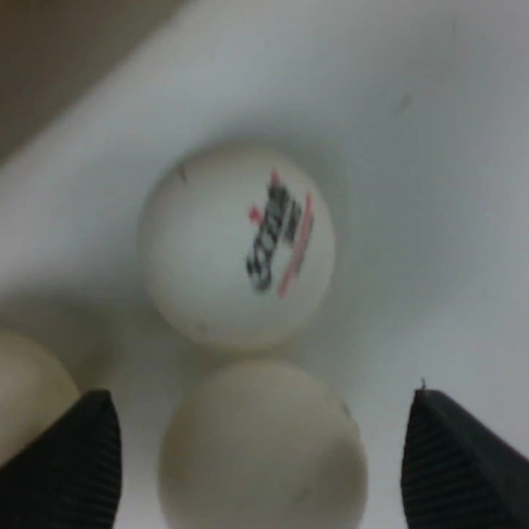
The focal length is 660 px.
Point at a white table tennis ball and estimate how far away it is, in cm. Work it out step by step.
Pixel: (236, 248)
Endpoints: (236, 146), (236, 349)
Size in the image = 349 - 146 = 203 px
Physical size ~ 3.9 cm
Distance from the camera = focal length * physical size / size in the image = 660 * 3.9 / 203 = 12.7 cm
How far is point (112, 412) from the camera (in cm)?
11.1
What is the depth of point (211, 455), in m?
0.12
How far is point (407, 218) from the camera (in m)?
0.16
